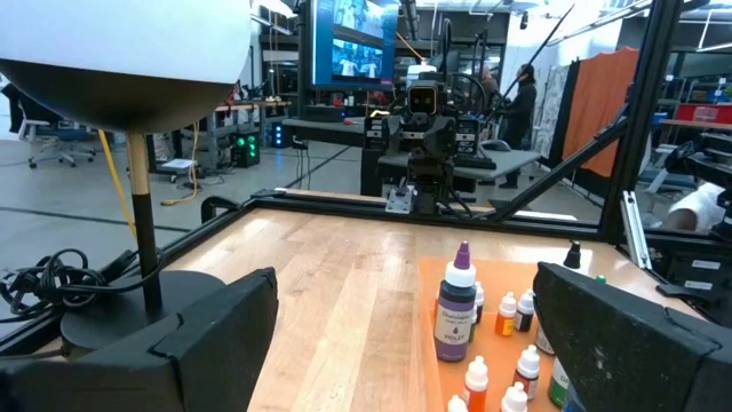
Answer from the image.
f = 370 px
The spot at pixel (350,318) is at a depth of 0.43m.
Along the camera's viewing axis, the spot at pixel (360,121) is 1.34m out.
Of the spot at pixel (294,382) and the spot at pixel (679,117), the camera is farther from the spot at pixel (679,117).
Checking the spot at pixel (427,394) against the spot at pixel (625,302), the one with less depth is the spot at pixel (625,302).
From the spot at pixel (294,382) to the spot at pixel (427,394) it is 0.12m.
